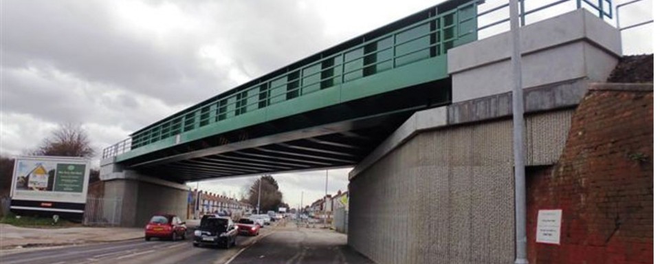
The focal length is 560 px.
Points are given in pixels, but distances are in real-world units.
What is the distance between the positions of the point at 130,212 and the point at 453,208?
118 feet

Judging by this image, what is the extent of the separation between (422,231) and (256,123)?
1093cm

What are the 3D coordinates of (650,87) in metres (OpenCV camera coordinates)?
(4.30, -0.60, 7.47)

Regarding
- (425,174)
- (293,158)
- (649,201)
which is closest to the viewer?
(649,201)

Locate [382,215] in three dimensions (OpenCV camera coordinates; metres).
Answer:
(1.80, 2.86, 19.03)

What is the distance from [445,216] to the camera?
12141 mm

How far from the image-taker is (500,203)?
34.9ft

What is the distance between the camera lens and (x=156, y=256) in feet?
65.4

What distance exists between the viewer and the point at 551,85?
10188mm

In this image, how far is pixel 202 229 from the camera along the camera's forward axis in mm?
26891

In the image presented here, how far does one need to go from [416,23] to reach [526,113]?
6.52m

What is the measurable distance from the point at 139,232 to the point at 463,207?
3006 centimetres

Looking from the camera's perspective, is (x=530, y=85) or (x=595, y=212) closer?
(x=595, y=212)

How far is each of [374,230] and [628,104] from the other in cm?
1374

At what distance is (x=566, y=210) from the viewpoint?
29.8 feet

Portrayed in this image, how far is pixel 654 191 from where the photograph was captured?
283 inches

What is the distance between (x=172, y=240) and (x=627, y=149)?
92.1ft

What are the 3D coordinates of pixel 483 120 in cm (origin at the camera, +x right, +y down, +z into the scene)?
(315, -23, 1141)

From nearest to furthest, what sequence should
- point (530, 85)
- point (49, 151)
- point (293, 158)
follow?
point (530, 85) → point (293, 158) → point (49, 151)

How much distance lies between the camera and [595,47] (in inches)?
412

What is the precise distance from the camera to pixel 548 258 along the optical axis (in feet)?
30.6

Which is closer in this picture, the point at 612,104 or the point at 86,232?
the point at 612,104

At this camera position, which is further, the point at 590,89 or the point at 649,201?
the point at 590,89
